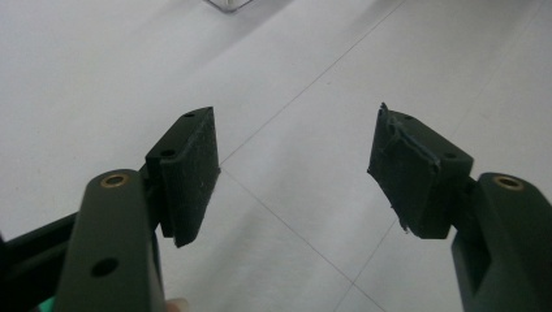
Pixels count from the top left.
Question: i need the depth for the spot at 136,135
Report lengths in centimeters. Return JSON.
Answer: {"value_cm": 17}

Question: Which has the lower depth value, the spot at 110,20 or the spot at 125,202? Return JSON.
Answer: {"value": "spot at 125,202"}

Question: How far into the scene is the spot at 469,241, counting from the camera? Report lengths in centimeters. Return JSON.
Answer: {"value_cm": 7}

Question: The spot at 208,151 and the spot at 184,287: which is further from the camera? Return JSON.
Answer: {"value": "spot at 184,287"}

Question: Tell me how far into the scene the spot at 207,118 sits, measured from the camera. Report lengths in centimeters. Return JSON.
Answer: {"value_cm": 10}

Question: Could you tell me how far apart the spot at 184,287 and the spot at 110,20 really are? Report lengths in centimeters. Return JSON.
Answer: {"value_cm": 21}

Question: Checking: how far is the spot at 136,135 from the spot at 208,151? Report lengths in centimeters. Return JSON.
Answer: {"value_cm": 9}

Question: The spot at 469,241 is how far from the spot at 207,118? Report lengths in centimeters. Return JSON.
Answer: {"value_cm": 9}

